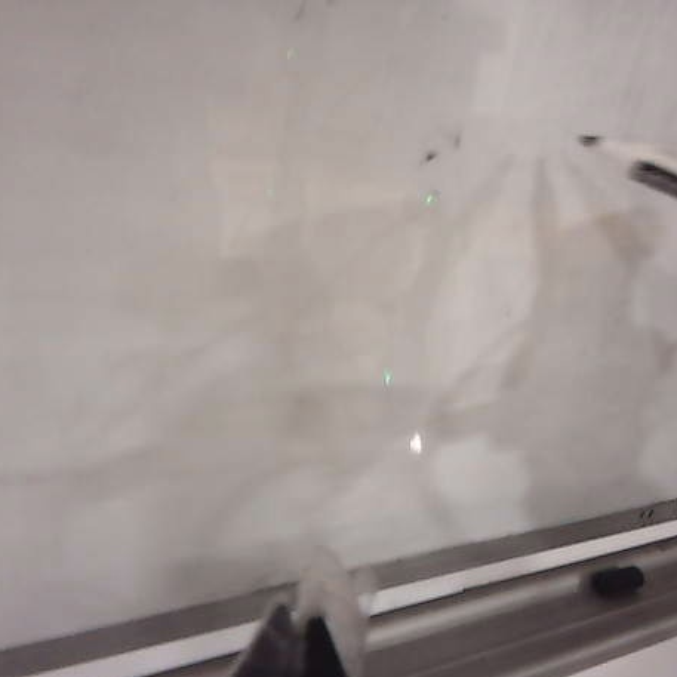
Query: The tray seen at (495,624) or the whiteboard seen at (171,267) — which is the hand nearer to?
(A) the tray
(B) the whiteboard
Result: (B)
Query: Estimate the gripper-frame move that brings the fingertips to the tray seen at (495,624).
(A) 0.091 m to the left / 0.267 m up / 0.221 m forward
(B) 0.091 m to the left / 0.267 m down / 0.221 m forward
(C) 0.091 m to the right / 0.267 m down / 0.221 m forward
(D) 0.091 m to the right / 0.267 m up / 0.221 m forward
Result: (C)
